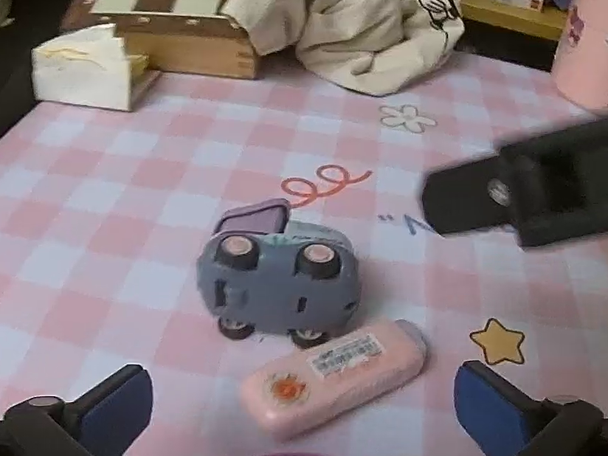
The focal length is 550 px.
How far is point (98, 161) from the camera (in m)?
0.304
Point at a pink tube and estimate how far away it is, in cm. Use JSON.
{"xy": [334, 378], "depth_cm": 18.8}
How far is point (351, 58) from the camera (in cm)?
40.2
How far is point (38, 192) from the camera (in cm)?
27.9
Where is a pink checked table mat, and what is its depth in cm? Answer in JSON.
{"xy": [68, 246], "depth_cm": 25.1}
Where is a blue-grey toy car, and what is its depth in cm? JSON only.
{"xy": [279, 279], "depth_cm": 20.1}
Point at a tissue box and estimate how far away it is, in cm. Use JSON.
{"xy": [83, 71], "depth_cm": 33.6}
